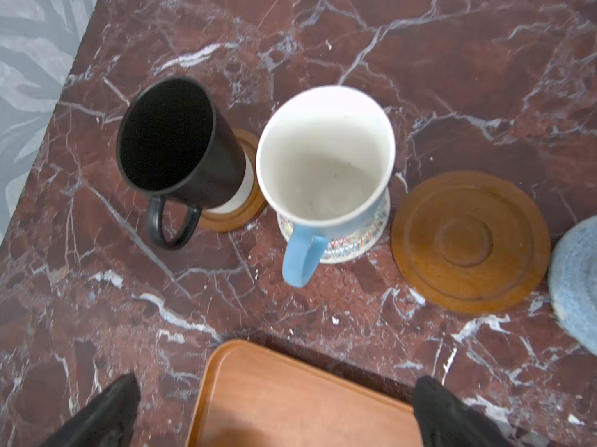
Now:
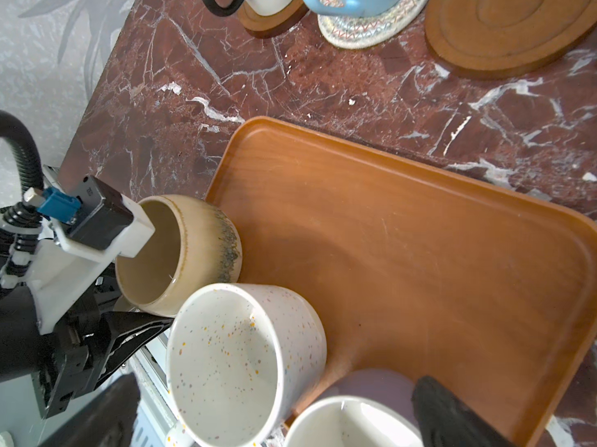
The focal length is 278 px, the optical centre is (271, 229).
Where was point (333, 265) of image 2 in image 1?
out of view
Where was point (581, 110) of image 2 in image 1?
[548, 351]
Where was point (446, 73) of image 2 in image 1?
[422, 300]
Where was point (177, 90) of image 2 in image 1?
[118, 282]
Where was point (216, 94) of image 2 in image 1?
[172, 293]
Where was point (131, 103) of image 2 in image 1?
[53, 292]
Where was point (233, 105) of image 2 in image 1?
[196, 309]
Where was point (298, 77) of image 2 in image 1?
[268, 284]
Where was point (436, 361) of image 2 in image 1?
out of view
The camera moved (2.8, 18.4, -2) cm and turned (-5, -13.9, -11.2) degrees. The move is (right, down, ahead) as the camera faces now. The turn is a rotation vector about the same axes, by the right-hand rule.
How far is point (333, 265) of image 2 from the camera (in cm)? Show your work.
Match in image 1: out of view, so can't triangulate
Depth ~ 23.8 cm
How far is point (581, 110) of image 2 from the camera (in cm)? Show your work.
Match in image 1: (548, 351)
Lens distortion: small, but non-square pixels can throw off triangulation
Depth ~ 18.0 cm
